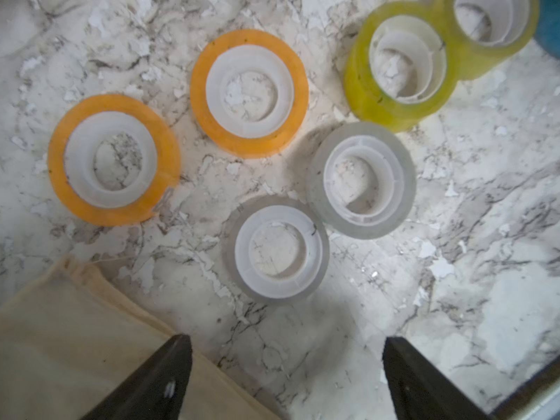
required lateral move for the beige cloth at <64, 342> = left
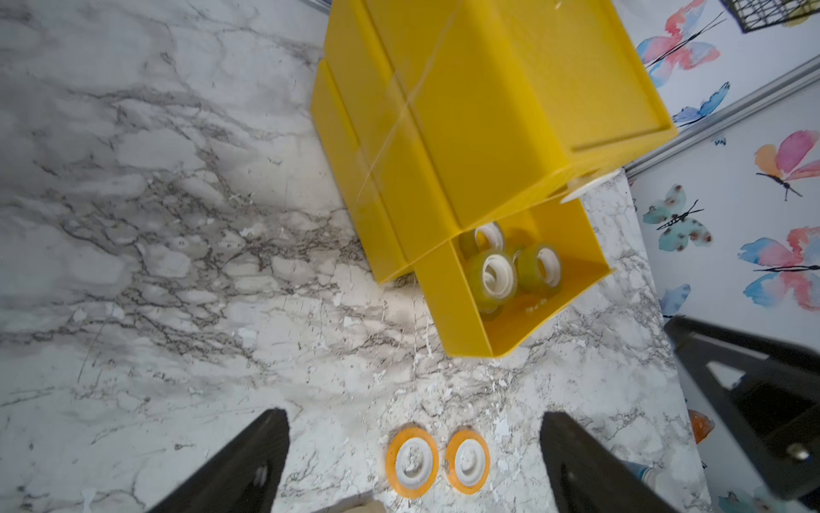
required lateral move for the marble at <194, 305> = left
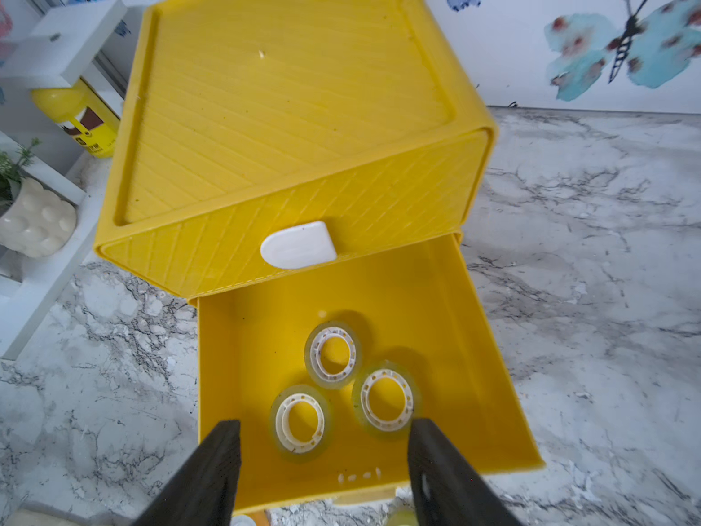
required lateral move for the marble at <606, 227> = right
